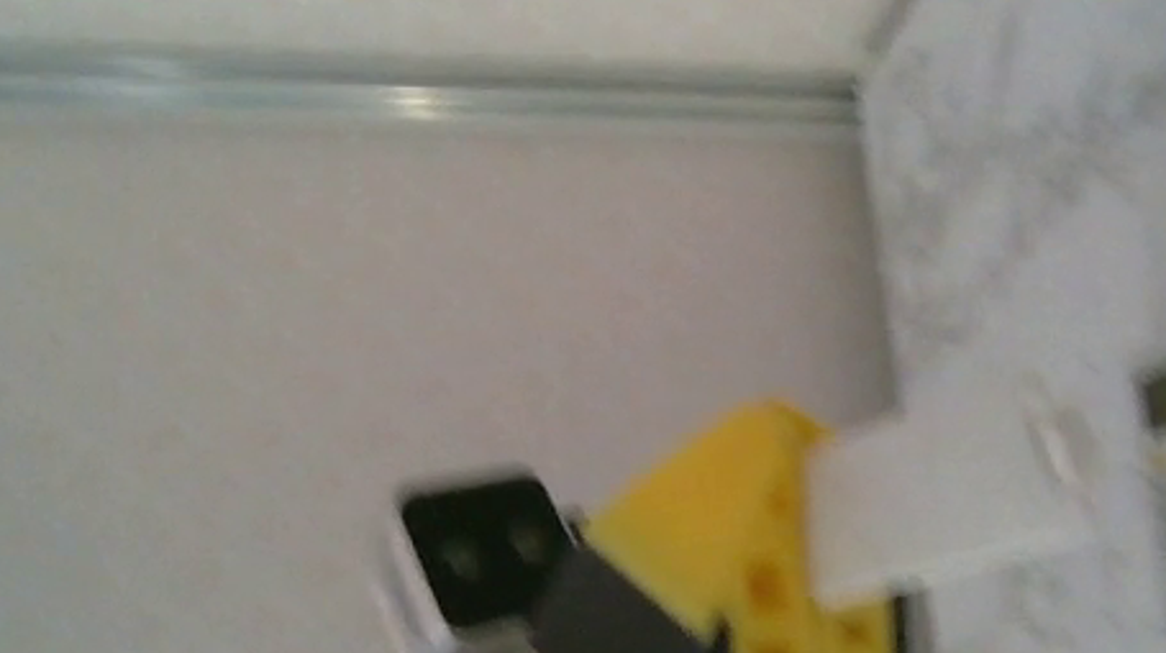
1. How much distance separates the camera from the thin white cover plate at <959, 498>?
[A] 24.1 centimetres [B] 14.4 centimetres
B
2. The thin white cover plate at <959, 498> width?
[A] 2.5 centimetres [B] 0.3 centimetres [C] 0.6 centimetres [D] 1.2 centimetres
A
